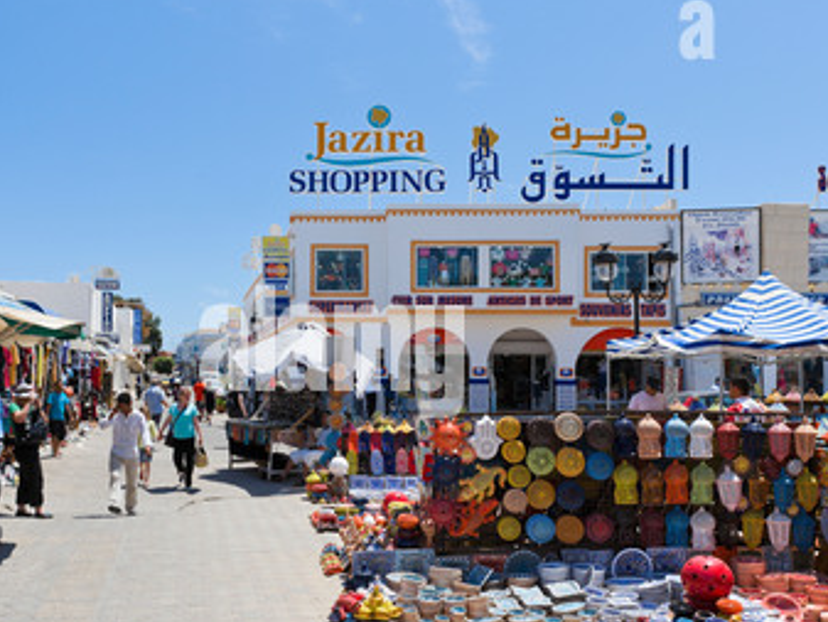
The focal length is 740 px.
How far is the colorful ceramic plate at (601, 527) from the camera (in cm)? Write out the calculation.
Opposite edges: (599, 512), (599, 546)
Actual size ≈ 30.2 cm
Size in the image = 546 - 512 = 34 px
Depth = focal length × actual size / size in the image = 740 × 30.2 / 34 = 657.3 cm
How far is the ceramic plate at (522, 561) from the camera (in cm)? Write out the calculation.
Opposite edges: (504, 563), (540, 563)
Actual size ≈ 31.1 cm
Size in the image = 540 - 504 = 36 px
Depth = focal length × actual size / size in the image = 740 × 31.1 / 36 = 639.3 cm
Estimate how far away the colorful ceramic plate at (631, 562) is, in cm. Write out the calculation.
Opposite edges: (611, 563), (653, 563)
Actual size ≈ 36.7 cm
Size in the image = 653 - 611 = 42 px
Depth = focal length × actual size / size in the image = 740 × 36.7 / 42 = 646.6 cm
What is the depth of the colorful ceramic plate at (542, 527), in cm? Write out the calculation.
Opposite edges: (540, 513), (540, 545)
Actual size ≈ 28.1 cm
Size in the image = 545 - 513 = 32 px
Depth = focal length × actual size / size in the image = 740 × 28.1 / 32 = 649.8 cm
